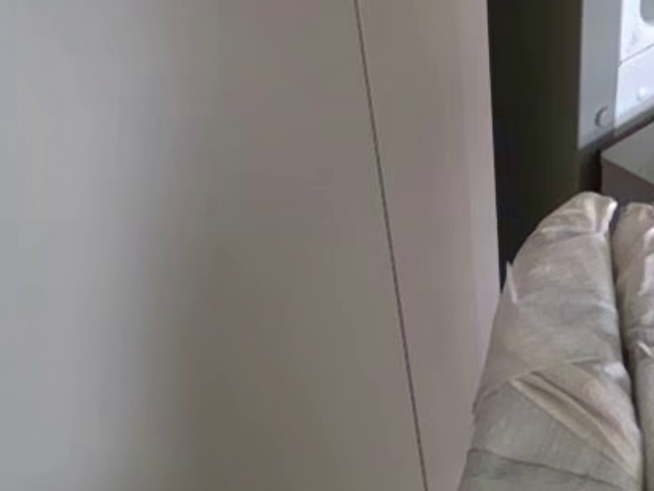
Operator: how far between the spot at x=267, y=463 and the spot at x=603, y=7
Report lengths in centimetres. Format: JSON
Robot: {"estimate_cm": 27.3}
Operator: Does the spot at x=43, y=163 lie farther from the camera than the spot at x=515, y=214? Format: JSON
Robot: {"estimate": false}
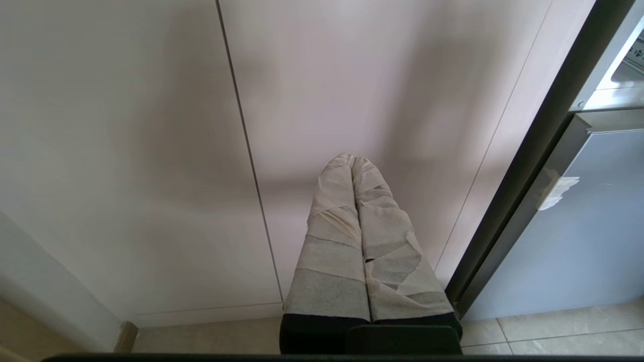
Operator: how far between the spot at x=343, y=67 and the spot at x=617, y=122
Report lengths in centimetres. Format: JSON
Robot: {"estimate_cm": 47.5}
Operator: Does the spot at x=436, y=15 lie farther from the camera than the spot at x=165, y=331? Format: JSON
Robot: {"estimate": false}
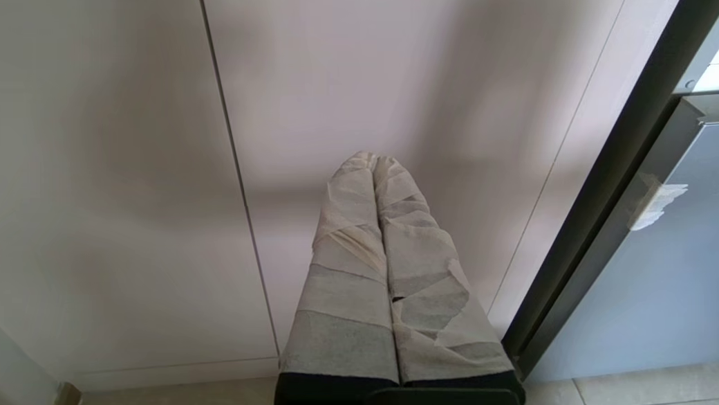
Operator: how far between the spot at x=607, y=178 and the spot at x=337, y=136
Report lengths in centimetres. Format: JSON
Robot: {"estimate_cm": 44.6}
Operator: Does the spot at x=542, y=70 lie farther from the camera than the spot at x=43, y=45? Format: JSON
Robot: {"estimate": true}
